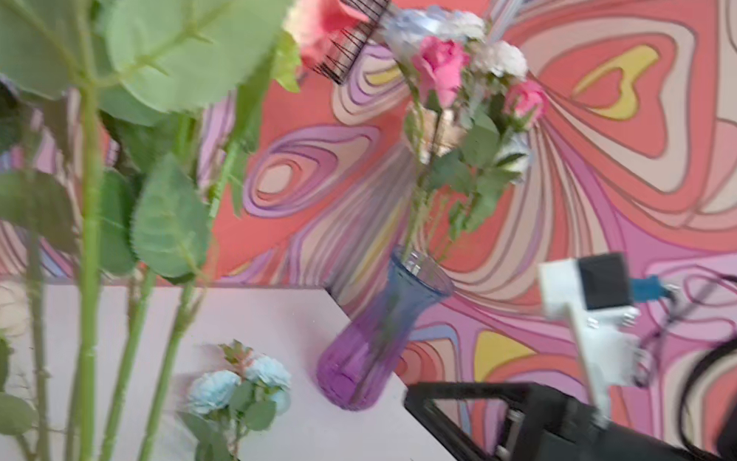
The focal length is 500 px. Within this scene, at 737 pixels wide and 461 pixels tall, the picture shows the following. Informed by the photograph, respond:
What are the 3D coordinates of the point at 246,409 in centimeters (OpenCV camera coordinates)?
(-14.0, 19.1, 52.9)

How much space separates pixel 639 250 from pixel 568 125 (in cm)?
20.5

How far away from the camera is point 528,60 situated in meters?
0.882

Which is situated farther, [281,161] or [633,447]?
[281,161]

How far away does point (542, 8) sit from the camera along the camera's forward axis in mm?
884

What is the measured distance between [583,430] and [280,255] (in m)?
0.698

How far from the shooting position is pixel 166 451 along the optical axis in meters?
0.473

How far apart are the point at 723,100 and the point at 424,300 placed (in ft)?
1.438

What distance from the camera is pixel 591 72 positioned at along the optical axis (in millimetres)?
823

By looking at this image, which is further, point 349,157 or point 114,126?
point 349,157

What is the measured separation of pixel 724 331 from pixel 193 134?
727mm

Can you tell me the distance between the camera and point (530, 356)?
31.98 inches

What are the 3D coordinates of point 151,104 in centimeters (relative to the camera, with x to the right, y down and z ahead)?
(-6.2, -3.3, 13.9)

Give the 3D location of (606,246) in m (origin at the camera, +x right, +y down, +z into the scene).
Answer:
(0.333, 0.029, 0.773)

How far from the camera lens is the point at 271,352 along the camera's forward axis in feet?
2.368

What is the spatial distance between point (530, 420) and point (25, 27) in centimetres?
27.7

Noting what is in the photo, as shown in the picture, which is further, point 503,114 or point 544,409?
point 503,114

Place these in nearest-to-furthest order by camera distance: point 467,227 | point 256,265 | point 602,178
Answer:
point 467,227, point 602,178, point 256,265

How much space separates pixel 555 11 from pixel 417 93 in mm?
430

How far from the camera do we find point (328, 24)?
264 mm

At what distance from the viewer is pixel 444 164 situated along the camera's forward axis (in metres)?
0.595

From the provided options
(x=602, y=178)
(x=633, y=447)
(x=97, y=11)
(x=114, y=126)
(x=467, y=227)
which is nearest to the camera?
(x=97, y=11)

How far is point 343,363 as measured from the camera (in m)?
0.705
